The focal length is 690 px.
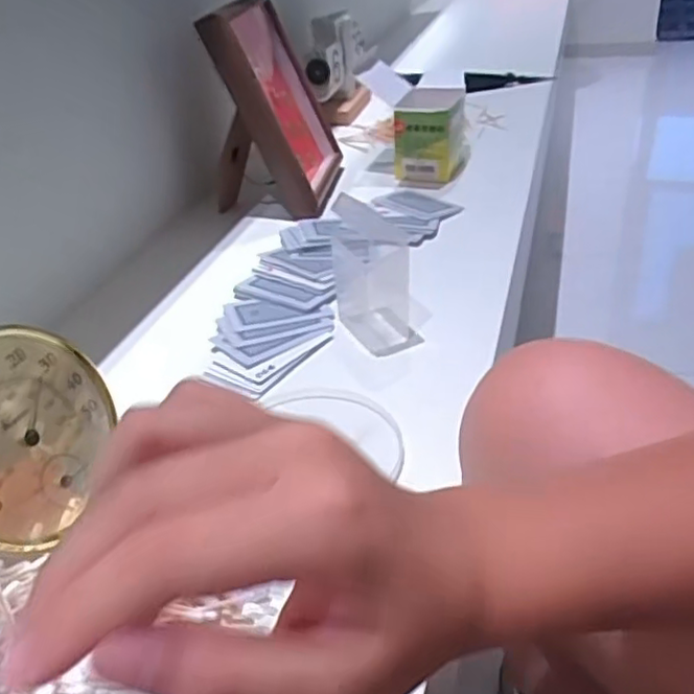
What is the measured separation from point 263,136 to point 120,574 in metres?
0.61

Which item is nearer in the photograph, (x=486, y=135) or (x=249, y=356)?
(x=249, y=356)

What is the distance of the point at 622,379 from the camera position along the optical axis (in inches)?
13.58

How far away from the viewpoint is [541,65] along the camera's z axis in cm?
245.1

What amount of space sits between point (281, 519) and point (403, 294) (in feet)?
1.50

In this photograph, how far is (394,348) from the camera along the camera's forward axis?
530mm

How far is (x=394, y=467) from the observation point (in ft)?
1.44

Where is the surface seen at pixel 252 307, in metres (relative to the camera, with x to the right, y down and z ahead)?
(-0.080, -0.033, 0.574)

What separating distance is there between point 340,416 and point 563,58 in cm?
247.5

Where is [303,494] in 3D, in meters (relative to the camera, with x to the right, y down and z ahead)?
(-0.010, 0.033, 0.155)

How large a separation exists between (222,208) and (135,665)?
67.9cm

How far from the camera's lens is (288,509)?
0.15 meters

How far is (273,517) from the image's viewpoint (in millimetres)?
150

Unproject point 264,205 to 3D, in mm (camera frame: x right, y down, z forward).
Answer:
(-92, -158, 760)

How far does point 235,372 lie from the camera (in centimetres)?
50.4

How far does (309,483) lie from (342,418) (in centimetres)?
30.4

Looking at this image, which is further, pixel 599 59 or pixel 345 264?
pixel 599 59

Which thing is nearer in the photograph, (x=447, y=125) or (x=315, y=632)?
(x=315, y=632)

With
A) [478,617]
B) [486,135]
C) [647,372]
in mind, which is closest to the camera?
[478,617]

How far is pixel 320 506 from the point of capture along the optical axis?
0.15m

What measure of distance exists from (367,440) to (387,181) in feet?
1.48

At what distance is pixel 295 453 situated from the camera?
16.6 cm

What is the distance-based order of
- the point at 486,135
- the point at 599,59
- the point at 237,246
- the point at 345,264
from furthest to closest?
1. the point at 599,59
2. the point at 486,135
3. the point at 237,246
4. the point at 345,264
